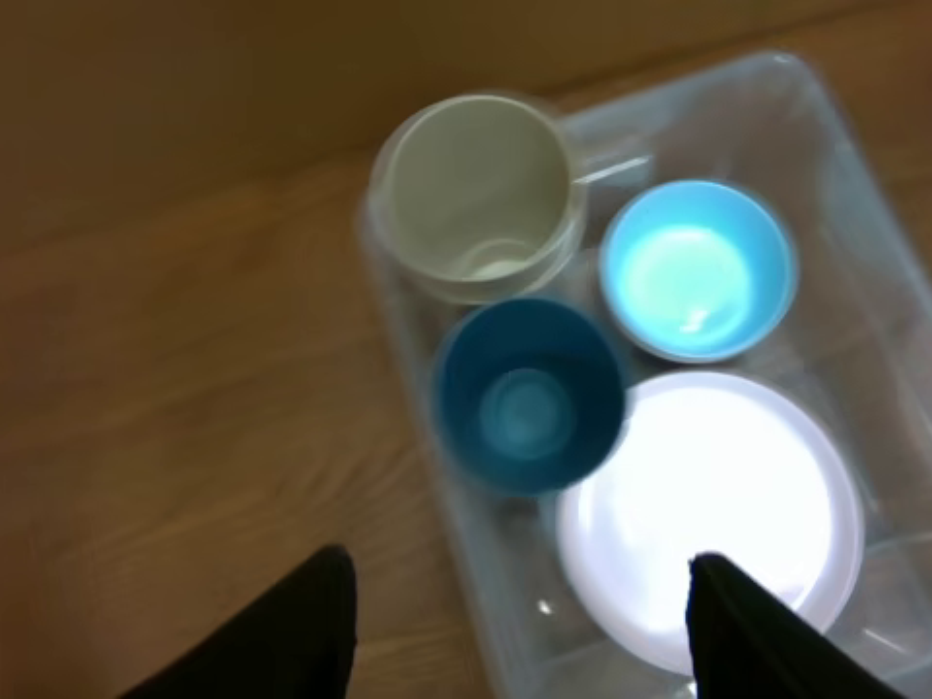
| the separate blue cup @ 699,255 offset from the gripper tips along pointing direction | 36 cm |
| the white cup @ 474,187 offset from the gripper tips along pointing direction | 28 cm |
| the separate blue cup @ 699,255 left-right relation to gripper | right |
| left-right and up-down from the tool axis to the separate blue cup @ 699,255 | right: 12 cm / down: 6 cm |
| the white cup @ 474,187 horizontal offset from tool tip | left: 3 cm |
